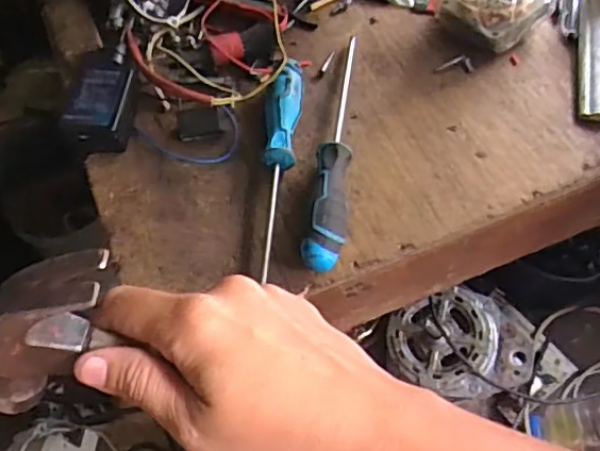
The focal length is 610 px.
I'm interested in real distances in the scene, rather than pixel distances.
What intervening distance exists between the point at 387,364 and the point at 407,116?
11.30 inches

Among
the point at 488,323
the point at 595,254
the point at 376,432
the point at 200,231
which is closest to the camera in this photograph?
the point at 376,432

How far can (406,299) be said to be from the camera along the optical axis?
0.544 meters

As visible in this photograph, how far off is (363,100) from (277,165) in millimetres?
113

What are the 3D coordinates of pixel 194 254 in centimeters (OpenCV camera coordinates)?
(-8.4, 2.3, 48.0)

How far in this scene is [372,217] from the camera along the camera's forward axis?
0.487 metres

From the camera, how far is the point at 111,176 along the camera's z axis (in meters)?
0.526

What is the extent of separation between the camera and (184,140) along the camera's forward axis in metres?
0.540

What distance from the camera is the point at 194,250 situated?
0.483m

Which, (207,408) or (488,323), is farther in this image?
(488,323)

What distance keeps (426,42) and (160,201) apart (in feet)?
0.959

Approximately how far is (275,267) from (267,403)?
25.5 centimetres

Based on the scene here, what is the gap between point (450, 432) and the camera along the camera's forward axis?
21.8cm

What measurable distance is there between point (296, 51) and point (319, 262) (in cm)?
24.3

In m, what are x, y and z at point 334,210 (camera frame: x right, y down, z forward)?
(0.026, -0.012, 0.459)

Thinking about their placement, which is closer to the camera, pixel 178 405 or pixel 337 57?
pixel 178 405

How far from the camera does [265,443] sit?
217mm

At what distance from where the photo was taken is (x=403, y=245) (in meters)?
0.473

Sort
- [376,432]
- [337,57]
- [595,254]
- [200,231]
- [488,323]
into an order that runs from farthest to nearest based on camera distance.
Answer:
[595,254] → [488,323] → [337,57] → [200,231] → [376,432]

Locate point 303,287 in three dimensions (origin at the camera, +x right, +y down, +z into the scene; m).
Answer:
(0.003, 0.048, 0.464)

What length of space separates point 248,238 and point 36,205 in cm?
35.5

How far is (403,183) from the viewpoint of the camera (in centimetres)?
50.2

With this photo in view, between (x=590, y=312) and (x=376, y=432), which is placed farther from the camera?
(x=590, y=312)
